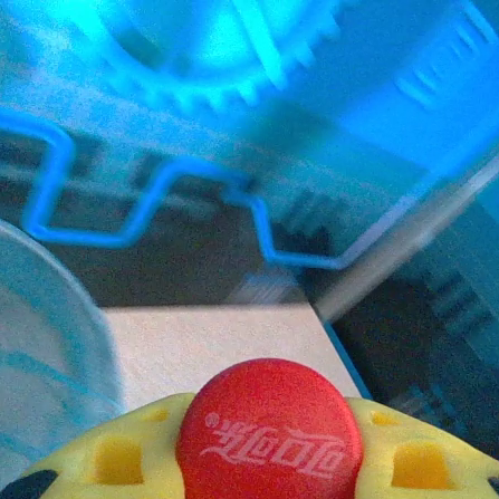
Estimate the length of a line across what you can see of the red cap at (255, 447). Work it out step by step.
Physical size ≈ 3.0 cm
Opposite edges: (178, 447), (362, 447)
Apparent size = 362 - 178 = 184 px
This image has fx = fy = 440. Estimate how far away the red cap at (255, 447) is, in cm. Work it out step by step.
Distance from the camera = focal length × physical size / apparent size = 440 × 3.0 / 184 = 7.2 cm
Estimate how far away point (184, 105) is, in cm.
44.1
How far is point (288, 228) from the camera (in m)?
0.70
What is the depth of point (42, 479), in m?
0.06
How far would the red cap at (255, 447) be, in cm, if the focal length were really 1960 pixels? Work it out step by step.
Distance from the camera = focal length × physical size / apparent size = 1960 × 3.0 / 184 = 32.0 cm
